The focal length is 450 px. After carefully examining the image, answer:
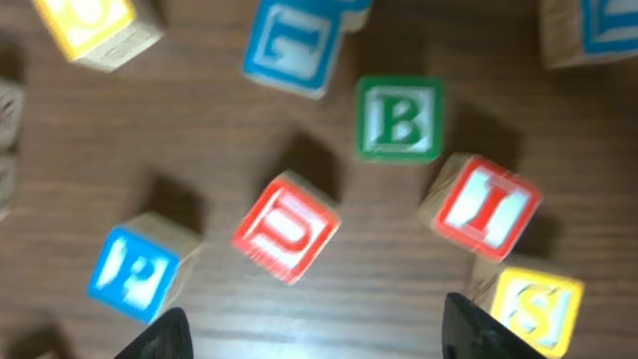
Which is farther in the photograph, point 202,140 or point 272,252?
point 202,140

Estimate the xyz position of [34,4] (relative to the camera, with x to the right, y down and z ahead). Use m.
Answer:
(-0.127, -0.078, 0.193)

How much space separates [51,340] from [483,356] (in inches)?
8.27

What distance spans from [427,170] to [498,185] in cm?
3.6

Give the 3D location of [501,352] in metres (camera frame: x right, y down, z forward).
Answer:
(0.028, 0.027, 0.069)

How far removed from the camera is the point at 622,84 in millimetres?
186

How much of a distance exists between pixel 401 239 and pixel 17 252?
0.586 feet

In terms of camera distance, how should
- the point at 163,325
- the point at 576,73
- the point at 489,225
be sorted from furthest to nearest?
the point at 576,73 > the point at 489,225 > the point at 163,325

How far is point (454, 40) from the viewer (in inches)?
7.36

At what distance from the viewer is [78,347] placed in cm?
20.7

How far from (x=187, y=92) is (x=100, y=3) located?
0.158 feet

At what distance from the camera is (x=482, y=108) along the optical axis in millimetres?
189

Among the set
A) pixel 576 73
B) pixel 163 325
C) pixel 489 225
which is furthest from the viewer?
pixel 576 73

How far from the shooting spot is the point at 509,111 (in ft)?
0.62

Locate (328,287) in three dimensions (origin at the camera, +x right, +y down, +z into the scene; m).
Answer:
(0.004, 0.048, 0.199)

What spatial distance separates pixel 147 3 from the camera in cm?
18.6

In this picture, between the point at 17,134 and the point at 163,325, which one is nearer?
the point at 163,325

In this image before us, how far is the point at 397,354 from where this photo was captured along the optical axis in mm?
201

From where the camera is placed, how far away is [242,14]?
18.9 cm

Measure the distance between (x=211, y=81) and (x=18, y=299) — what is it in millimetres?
140

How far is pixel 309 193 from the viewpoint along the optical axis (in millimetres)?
171

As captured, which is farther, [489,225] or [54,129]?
[54,129]

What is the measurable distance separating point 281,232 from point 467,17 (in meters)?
0.12
